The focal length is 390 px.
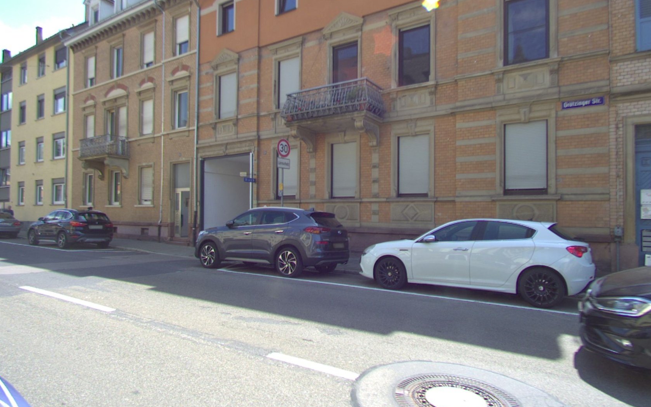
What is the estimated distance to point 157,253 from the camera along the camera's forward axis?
14503 millimetres

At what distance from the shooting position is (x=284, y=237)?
905 cm

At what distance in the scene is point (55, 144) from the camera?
24.3 metres

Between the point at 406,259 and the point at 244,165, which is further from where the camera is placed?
the point at 244,165

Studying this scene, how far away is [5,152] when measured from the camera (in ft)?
93.3

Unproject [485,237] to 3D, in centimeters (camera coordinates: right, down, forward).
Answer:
(280, 59, 686)

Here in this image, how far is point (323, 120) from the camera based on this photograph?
11999mm

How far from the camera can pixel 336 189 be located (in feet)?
43.2

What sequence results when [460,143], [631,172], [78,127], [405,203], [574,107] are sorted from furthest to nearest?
[78,127] > [405,203] > [460,143] > [574,107] > [631,172]

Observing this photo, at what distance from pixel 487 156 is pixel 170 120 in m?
13.6

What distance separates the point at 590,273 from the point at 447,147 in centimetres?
556

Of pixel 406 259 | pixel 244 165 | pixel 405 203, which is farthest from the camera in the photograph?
pixel 244 165

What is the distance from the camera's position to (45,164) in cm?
2461

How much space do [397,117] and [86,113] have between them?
19044mm

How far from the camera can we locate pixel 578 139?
928 cm

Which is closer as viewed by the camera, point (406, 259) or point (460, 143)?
point (406, 259)

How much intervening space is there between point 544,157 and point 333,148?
627cm

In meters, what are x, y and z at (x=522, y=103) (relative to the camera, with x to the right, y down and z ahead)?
(4.98, -2.46, 9.95)

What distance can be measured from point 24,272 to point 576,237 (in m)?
11.0

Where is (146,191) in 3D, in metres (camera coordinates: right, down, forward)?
(-8.82, -0.57, 18.92)

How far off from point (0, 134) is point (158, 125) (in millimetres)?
20119

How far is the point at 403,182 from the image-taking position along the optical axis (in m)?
11.8

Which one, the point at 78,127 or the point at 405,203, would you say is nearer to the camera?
the point at 405,203
